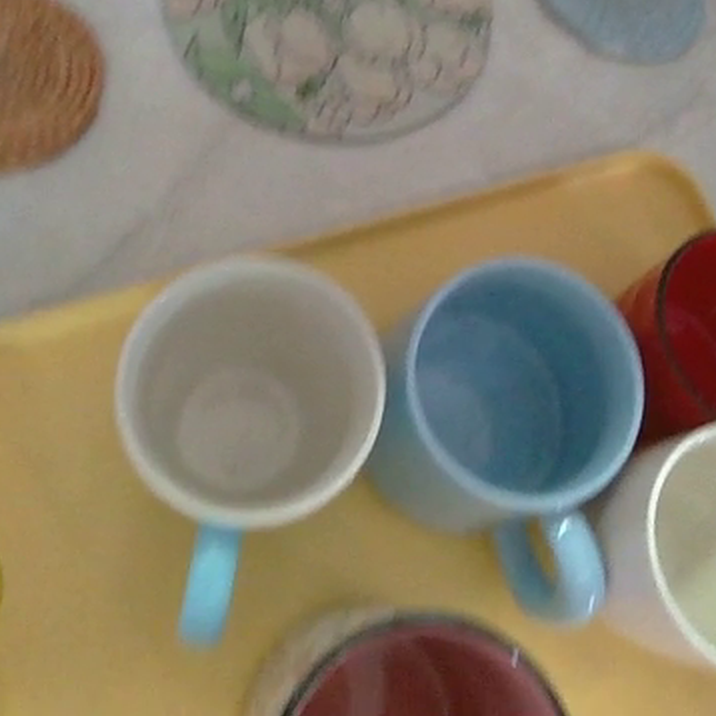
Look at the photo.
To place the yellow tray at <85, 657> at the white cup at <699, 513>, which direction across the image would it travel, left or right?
Right.

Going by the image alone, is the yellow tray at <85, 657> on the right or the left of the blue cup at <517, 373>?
Left.

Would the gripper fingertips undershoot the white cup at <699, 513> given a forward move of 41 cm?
No.

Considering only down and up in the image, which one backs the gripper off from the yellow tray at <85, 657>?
Up.

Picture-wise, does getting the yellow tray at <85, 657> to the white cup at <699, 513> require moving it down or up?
Up.

